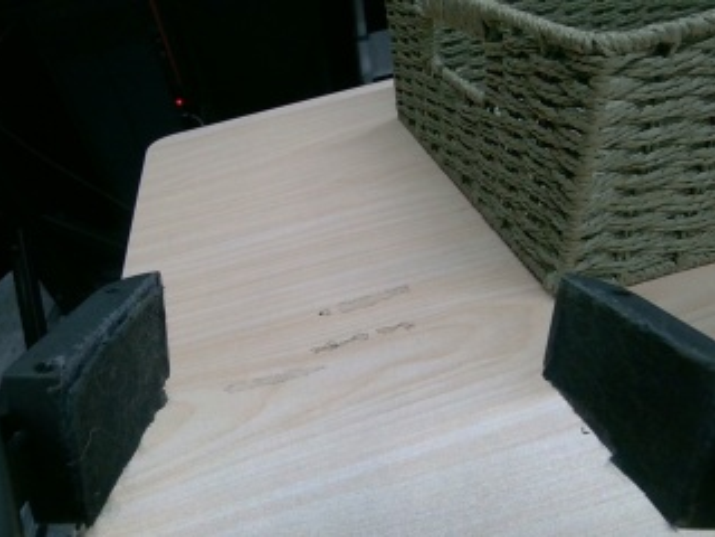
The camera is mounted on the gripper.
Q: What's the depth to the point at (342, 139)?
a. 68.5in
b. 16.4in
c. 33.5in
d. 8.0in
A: b.
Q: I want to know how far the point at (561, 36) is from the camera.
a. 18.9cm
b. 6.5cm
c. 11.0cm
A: a.
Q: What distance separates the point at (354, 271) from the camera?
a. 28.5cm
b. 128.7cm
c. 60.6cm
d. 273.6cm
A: a.
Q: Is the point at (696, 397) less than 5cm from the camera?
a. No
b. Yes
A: a.
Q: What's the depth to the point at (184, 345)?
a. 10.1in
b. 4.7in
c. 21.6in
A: a.
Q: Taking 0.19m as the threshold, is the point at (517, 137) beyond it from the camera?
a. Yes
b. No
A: a.
